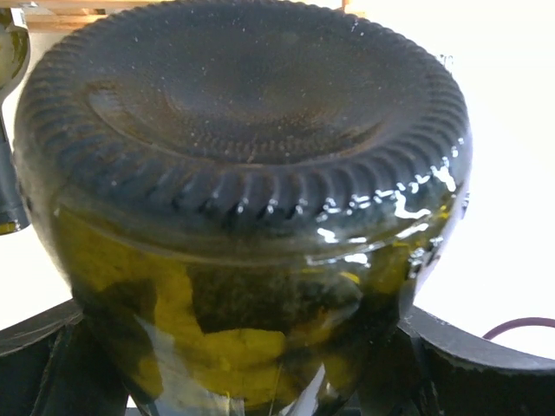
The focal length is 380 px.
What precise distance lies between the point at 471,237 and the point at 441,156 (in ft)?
1.520

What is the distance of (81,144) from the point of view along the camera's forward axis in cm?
6.2

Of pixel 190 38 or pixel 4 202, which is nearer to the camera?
pixel 190 38

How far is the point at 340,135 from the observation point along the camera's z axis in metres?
0.070

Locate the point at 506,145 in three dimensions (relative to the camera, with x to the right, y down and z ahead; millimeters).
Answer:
(280, -77, 465)

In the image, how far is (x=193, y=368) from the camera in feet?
0.239

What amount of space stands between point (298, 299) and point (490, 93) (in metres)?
0.491

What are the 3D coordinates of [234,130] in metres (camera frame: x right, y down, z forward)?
(-0.008, -0.015, 0.070)

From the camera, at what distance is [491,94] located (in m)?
0.454

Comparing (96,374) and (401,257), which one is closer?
(401,257)

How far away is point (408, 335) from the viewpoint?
0.081 metres

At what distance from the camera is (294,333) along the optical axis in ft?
0.214

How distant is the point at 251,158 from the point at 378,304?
36mm

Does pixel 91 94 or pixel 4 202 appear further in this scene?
pixel 4 202

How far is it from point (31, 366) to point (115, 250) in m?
0.027

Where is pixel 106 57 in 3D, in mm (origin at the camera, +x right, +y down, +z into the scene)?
(-36, -32, 77)

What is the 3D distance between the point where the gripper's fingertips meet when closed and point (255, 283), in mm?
90

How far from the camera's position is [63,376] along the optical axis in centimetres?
7.4

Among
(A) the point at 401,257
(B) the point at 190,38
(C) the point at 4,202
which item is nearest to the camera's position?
(A) the point at 401,257

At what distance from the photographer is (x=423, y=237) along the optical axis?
0.066 meters

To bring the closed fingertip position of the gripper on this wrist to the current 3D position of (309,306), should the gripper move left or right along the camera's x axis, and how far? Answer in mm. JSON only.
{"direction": "right", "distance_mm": 17}

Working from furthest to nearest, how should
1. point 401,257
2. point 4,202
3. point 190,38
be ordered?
point 4,202, point 190,38, point 401,257

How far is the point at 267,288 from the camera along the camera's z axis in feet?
0.195

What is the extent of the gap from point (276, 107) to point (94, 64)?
0.038 m

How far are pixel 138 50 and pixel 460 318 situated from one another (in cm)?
51.9

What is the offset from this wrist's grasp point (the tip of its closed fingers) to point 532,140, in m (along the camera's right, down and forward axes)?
(0.327, -0.108, 0.320)

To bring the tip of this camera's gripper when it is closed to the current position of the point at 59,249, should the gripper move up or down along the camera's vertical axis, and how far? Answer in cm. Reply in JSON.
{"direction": "up", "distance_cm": 1.8}
